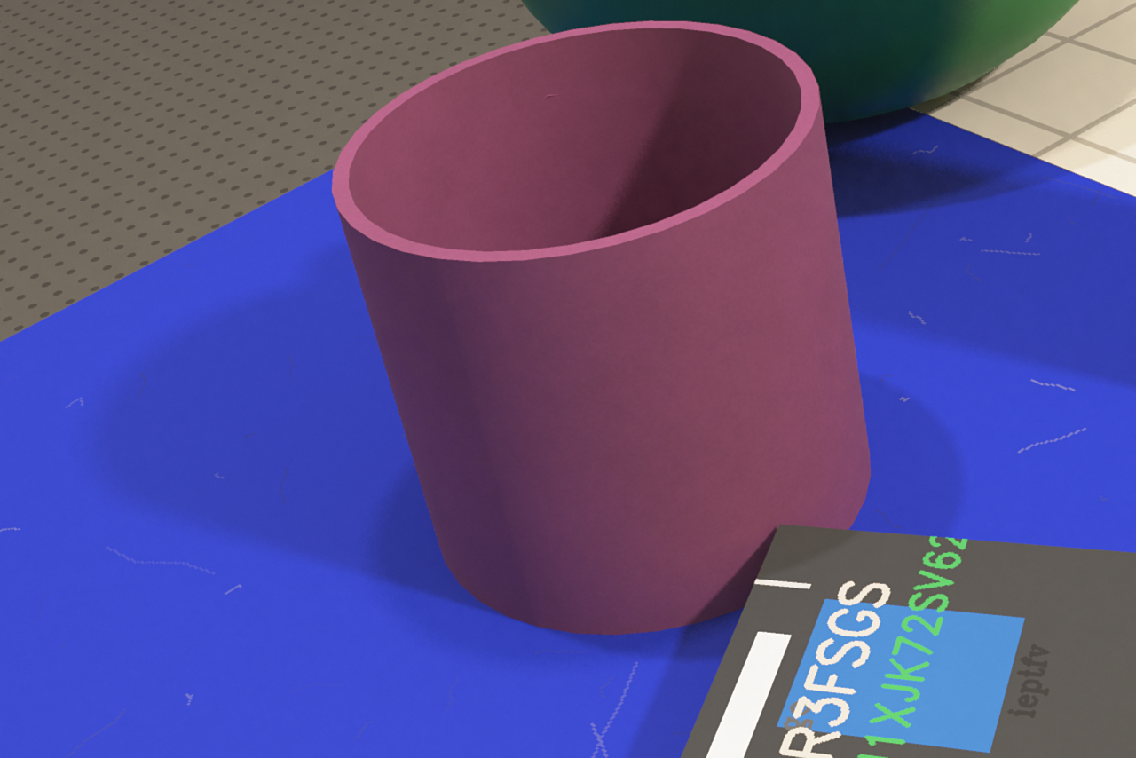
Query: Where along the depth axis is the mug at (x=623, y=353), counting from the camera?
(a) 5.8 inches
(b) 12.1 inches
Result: b
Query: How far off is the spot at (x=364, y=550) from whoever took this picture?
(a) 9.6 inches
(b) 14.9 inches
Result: b
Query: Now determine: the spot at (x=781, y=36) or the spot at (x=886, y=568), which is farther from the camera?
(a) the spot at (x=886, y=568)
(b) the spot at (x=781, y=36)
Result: b
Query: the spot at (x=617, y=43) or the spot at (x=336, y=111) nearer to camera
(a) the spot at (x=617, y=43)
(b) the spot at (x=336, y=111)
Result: a
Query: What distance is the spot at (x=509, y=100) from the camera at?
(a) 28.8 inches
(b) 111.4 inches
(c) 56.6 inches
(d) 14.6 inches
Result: d
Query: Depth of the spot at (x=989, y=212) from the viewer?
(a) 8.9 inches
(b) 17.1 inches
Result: b
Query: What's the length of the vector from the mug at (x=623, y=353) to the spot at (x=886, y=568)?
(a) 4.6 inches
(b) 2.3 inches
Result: b
